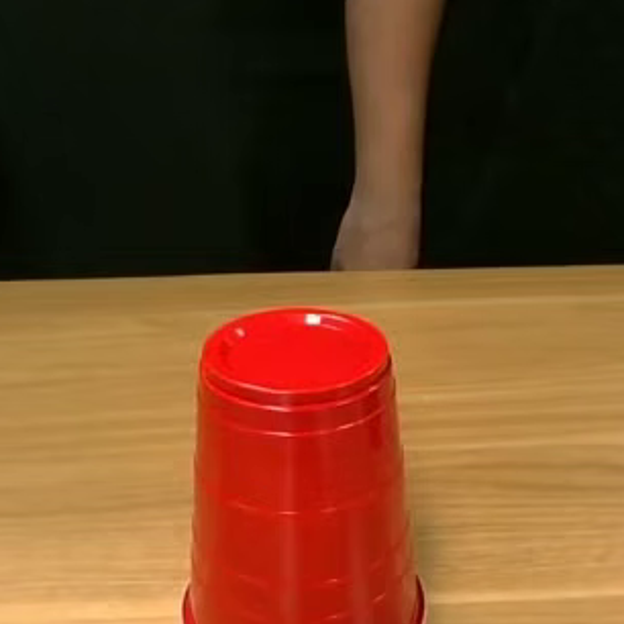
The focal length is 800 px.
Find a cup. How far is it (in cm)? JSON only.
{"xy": [300, 606], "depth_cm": 26.5}
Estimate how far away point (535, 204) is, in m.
0.655
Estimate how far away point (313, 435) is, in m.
0.241
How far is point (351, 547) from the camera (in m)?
0.261
